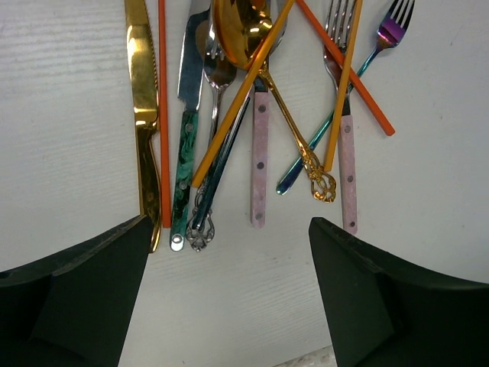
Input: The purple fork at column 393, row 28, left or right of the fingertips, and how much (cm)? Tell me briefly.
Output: Around 13.2 cm to the right.
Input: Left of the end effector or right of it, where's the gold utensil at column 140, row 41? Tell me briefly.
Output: Looks like left.
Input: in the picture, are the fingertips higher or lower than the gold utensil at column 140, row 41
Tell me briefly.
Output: In the picture, the fingertips appear lower than the gold utensil at column 140, row 41.
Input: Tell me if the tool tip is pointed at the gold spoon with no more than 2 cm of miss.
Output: No.
